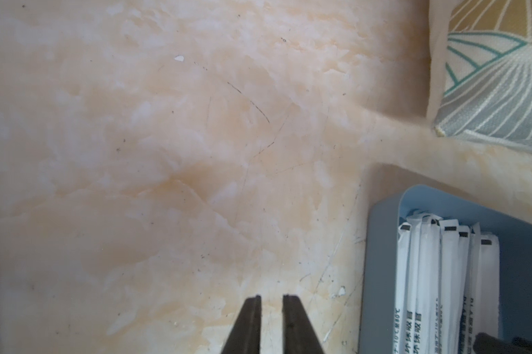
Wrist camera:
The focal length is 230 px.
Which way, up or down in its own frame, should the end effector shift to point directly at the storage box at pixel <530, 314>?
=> down
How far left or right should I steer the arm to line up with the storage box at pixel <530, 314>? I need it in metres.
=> right 0.254
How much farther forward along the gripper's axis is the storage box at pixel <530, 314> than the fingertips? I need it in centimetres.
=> 8.2
